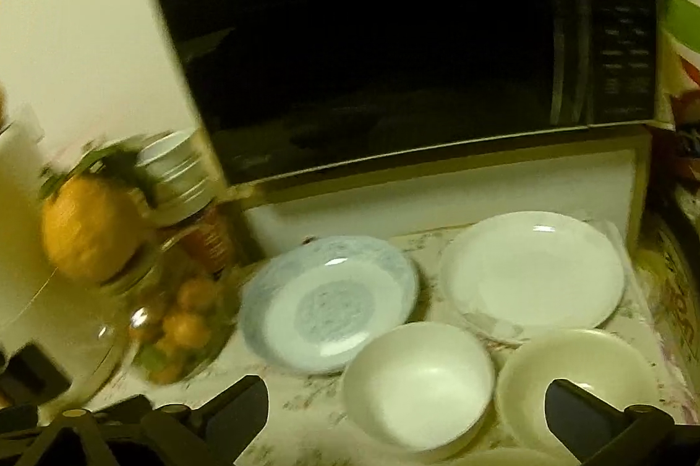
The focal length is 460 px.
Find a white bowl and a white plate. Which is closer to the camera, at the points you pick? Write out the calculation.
White bowl: at (420, 388), depth ~ 37.8 cm
White plate: at (532, 274), depth ~ 46.7 cm
Depths: 37.8 < 46.7
Closer: white bowl
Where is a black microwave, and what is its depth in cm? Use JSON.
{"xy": [407, 28], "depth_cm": 39.3}
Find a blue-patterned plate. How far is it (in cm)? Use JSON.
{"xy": [331, 301], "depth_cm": 48.4}
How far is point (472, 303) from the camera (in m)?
0.451
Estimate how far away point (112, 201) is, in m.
0.330
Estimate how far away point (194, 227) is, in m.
0.435
